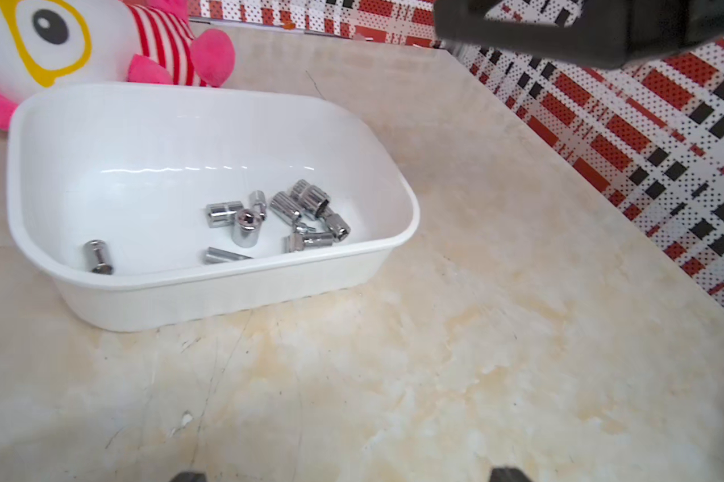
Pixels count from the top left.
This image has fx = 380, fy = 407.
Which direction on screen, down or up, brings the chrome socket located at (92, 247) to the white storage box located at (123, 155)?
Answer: Up
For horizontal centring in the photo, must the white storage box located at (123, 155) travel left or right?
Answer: Right
